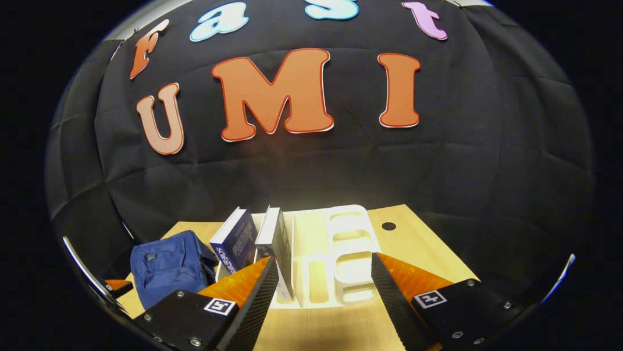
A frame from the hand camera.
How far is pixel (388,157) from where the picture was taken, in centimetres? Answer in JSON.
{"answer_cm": 62.8}
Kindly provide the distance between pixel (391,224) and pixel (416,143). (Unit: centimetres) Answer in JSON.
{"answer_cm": 35.9}
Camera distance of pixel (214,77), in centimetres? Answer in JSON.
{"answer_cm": 44.4}
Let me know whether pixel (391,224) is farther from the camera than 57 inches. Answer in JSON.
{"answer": false}
